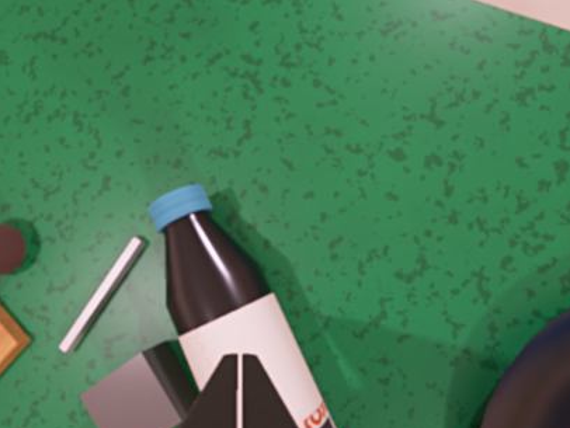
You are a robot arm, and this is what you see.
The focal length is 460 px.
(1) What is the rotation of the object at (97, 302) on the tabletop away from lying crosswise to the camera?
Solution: ~56°
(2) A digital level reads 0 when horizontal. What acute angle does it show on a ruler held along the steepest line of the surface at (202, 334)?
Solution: ~20°
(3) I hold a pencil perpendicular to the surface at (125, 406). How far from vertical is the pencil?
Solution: ~0°
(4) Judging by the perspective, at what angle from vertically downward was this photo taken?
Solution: ~7°
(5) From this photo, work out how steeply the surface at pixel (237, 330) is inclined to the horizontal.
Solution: ~16°
